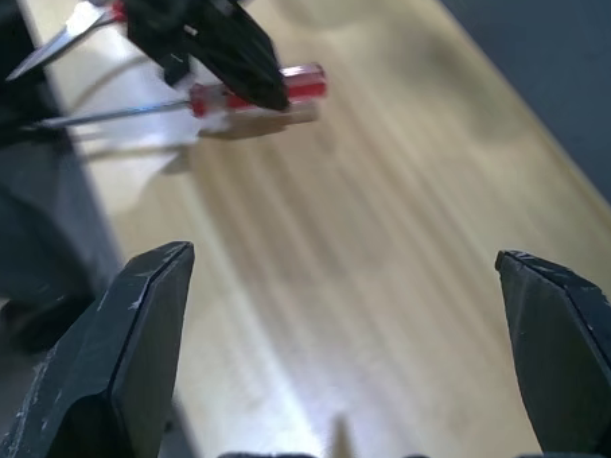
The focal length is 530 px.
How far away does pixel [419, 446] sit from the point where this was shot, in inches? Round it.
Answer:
11 inches
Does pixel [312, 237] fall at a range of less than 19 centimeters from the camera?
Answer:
no
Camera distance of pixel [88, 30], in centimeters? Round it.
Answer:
37 centimeters
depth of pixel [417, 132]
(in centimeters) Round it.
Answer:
36 centimeters
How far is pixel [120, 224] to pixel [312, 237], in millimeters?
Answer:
115 millimeters
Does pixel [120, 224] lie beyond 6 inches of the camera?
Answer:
yes
